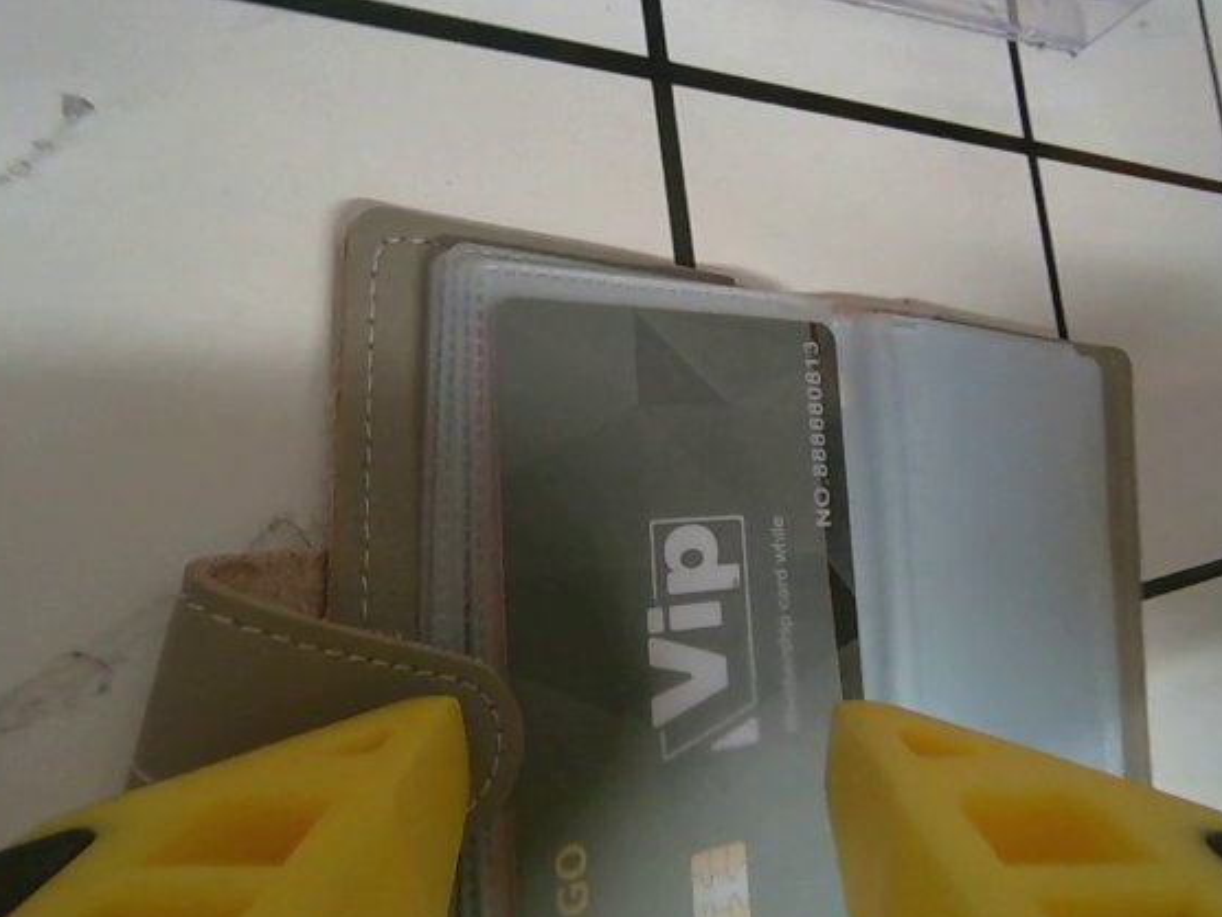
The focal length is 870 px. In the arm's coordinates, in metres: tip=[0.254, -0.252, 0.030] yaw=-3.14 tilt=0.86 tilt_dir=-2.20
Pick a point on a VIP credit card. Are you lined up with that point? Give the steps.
VIP credit card: at (663, 529)
Going straight down, the gripper lands at: (592, 727)
Offset right in the image ~ 0.009 m
Offset up in the image ~ 0.024 m
Image right, in the arm's axes = (cos(yaw), sin(yaw)) = (cos(-3.14), sin(-3.14)) = (-1.000, -0.002)
Image up, in the arm's axes = (-sin(yaw), cos(yaw)) = (0.002, -1.000)
Move = offset right * image right + offset up * image up = 0.009 * (-1.000, -0.002) + 0.024 * (0.002, -1.000) = (-0.009, -0.024) m
New position = tip + move = (0.254, -0.252) + (-0.009, -0.024) = (0.245, -0.276) m
Distance to move = sqrt((-0.009)**2 + (-0.024)**2) = 0.026 m
Lined up (within 0.02 m)? 0.026 >= 0.02, so no
